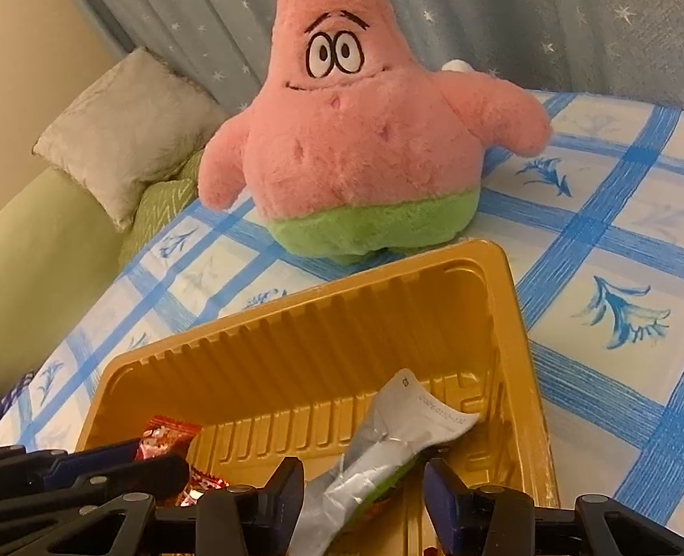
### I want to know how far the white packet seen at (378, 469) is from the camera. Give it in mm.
203 mm

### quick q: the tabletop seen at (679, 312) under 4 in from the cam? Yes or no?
no

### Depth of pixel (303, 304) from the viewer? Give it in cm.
24.4 cm

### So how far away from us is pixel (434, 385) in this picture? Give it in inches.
9.8 in

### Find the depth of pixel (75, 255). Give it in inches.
46.4 in

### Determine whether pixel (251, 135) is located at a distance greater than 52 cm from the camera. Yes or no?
no

